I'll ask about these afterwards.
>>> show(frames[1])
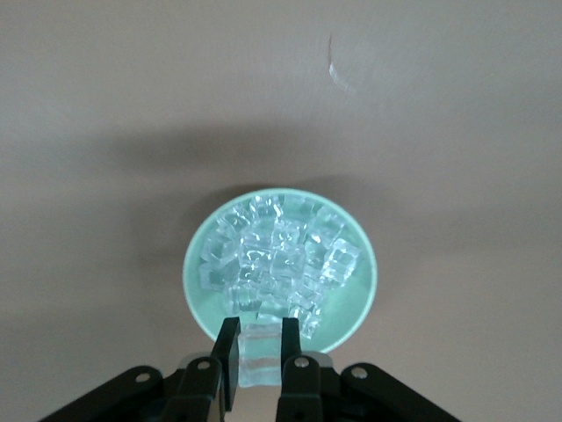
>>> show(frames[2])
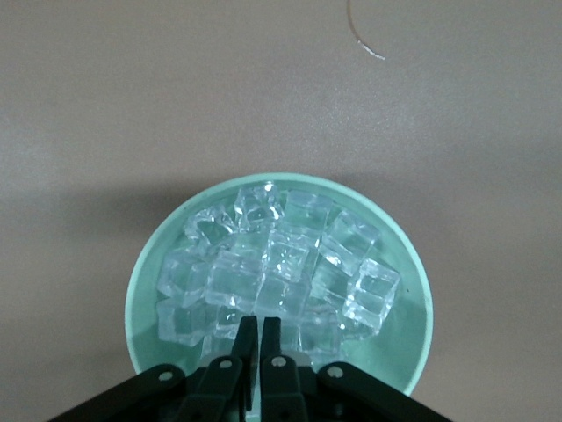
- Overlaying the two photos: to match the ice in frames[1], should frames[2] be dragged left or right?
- Left.
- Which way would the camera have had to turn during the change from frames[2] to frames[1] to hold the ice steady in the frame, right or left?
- Left.
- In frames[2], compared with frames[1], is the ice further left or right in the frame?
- Right.
